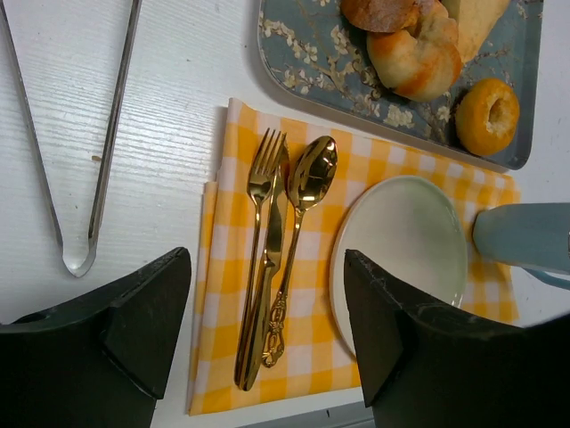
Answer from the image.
Distance from camera to the spot at pixel 352,413: does it exceed 20 centimeters? yes
Is the spot at pixel 316,245 farther from the camera than the spot at pixel 145,222, or is it the other way around? the spot at pixel 316,245
how far is it the spot at pixel 352,413 to the spot at pixel 287,35
(in cm) It's about 37.3 centimeters.
Estimate how far from the lens the spot at pixel 287,35 is. (in cm) Maybe 30.9 centimeters.
Camera distance of the spot at pixel 312,204 (cm)? 31.6 centimeters from the camera.
Are the camera and the spot at pixel 292,119 separated by more than 17 centimeters? yes
